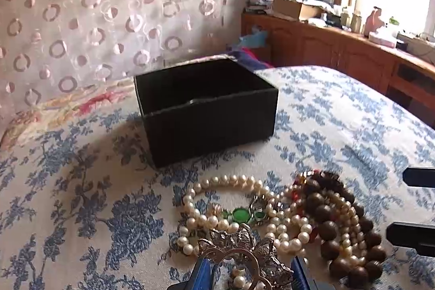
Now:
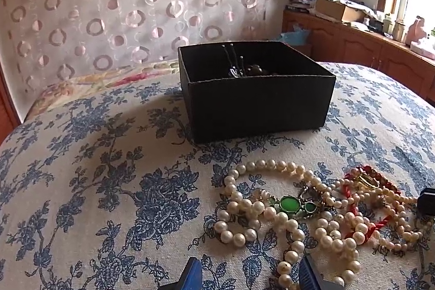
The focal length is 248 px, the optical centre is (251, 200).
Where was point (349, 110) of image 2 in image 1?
[299, 115]
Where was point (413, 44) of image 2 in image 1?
[371, 34]
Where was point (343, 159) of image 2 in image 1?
[291, 165]
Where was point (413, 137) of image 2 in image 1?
[364, 132]
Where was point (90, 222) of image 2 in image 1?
[73, 249]
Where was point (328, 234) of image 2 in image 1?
[277, 237]
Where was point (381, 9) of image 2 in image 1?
[338, 2]
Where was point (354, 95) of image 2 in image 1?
[305, 98]
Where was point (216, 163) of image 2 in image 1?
[175, 184]
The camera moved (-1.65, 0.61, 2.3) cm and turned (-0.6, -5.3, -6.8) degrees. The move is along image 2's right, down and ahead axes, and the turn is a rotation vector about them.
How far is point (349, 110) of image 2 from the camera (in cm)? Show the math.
Same point in image 1: (299, 115)
Lens distortion: too large to triangulate
Estimated depth ≈ 26.8 cm
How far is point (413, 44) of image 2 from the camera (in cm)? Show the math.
Same point in image 1: (371, 34)
Lens distortion: too large to triangulate
Estimated depth ≈ 97.0 cm
